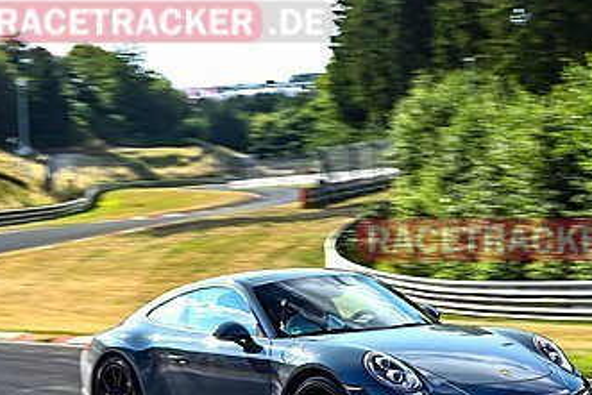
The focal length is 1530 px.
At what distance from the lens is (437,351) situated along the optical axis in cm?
917

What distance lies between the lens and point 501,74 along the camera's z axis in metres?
57.0

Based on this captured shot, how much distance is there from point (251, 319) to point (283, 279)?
1.58ft

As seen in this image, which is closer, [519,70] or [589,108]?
[589,108]

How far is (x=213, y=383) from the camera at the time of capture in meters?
9.92

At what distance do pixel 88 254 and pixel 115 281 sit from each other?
7.92 metres

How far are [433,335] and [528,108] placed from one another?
23.7m

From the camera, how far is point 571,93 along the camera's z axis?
105 feet

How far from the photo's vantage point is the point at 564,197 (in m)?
30.3

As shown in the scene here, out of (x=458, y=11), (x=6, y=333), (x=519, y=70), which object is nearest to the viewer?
(x=6, y=333)

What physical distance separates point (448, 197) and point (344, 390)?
25210 mm

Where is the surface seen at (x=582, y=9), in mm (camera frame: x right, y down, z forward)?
(9976, -6547, 55377)

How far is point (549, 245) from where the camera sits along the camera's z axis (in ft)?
94.7

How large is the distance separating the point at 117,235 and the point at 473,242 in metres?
21.9

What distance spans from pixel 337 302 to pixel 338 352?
0.92 metres

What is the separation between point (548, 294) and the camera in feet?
78.4

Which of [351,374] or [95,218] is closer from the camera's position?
[351,374]

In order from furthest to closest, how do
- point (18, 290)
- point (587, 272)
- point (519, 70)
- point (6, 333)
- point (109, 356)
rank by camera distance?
point (519, 70) > point (18, 290) > point (587, 272) > point (6, 333) > point (109, 356)

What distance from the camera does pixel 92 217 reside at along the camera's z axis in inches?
2647

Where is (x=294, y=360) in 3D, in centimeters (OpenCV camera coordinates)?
(-1, 99, 931)

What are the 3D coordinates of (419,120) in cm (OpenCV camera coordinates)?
(310, -193, 3947)

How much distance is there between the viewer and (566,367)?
9454 millimetres

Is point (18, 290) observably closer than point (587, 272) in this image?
No
